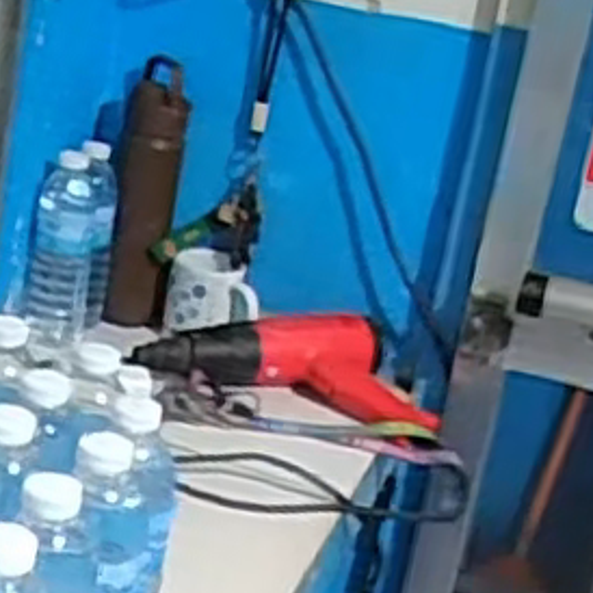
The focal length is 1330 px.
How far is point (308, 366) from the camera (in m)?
1.316
